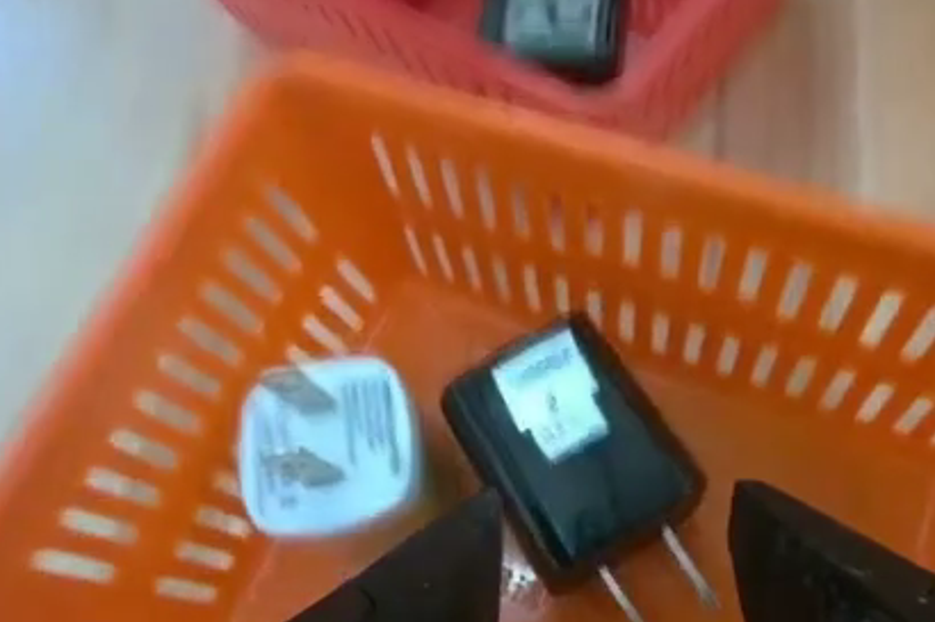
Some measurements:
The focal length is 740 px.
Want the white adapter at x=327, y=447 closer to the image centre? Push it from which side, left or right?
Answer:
left
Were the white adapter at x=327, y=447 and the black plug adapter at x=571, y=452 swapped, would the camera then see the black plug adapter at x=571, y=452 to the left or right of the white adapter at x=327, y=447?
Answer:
left
